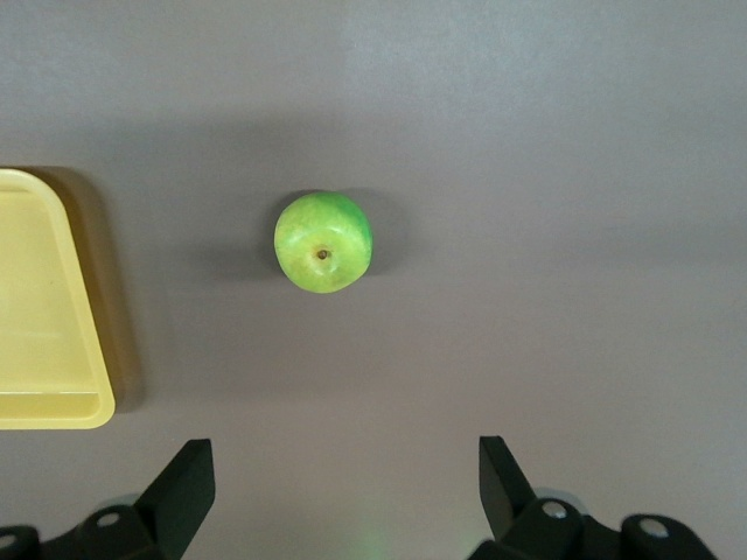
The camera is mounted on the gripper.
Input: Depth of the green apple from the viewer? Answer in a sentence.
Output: I'd estimate 0.347 meters.
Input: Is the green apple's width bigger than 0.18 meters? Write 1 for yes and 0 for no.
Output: 0
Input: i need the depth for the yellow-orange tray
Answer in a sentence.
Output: It's about 0.465 meters away.
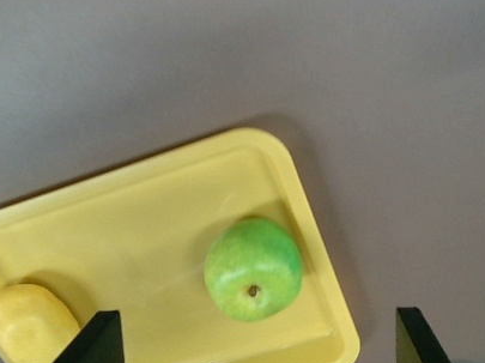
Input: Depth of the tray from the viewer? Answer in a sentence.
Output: I'd estimate 0.420 meters.
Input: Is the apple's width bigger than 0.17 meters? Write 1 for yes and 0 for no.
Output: 0
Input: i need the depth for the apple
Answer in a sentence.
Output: It's about 0.358 meters away.
